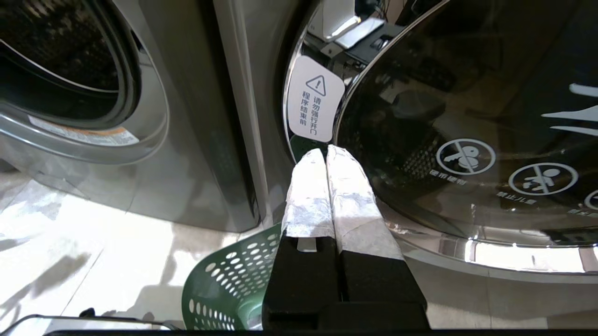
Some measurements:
the spot at pixel (439, 163) z distance from camera	33 cm.
sensor-to-spot at pixel (564, 142) distance	26 cm.
camera range to the spot at pixel (376, 55)	24 cm.
larger camera distance the spot at pixel (148, 63) or the spot at pixel (245, 58)	The spot at pixel (148, 63).
range to the spot at pixel (401, 105)	28 cm.
the spot at pixel (436, 216) depth from viewpoint	41 cm.
